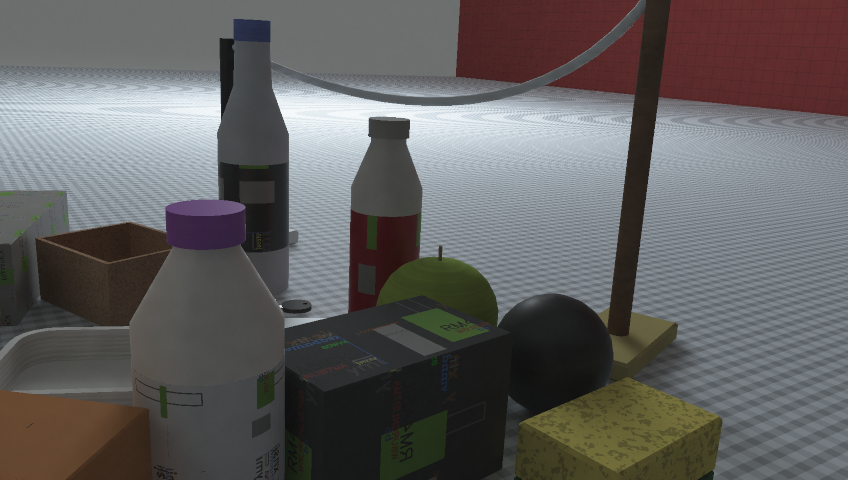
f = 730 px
For the spot at column 430, row 460 versus the bottle seen at column 210, row 353, the deeper object is the spot at column 430, row 460.
For the ball seen at column 556, row 351 versus the sponge seen at column 619, row 438, the deeper object is the ball.
For the spot at column 278, row 175 versus the spot at column 438, row 408, the deeper object is the spot at column 278, row 175.
For the spot at column 334, row 250 versus the spot at column 590, row 339, the deeper object is the spot at column 334, row 250.
From the lens, the spot at column 618, row 333 is about 21.5 inches away.
Looking through the camera, the spot at column 87, row 260 is about 21.7 inches away.
